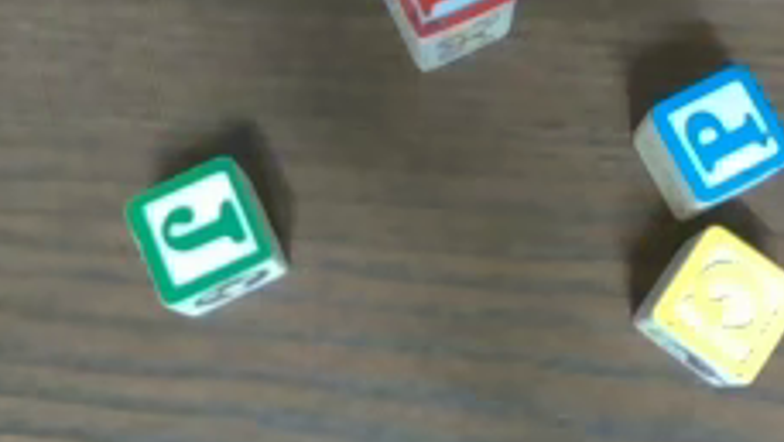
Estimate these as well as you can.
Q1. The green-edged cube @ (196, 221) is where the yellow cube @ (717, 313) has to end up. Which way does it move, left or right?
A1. left

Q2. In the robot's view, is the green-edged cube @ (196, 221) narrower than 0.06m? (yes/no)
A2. yes

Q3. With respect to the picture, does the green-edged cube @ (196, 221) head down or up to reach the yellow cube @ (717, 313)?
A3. down

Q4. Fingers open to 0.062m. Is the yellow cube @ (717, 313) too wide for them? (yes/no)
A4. no

